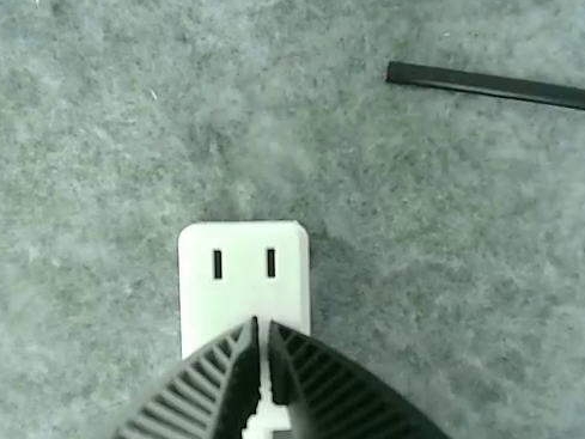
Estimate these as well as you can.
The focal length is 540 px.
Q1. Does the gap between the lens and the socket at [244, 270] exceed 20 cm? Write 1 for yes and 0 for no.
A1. 0

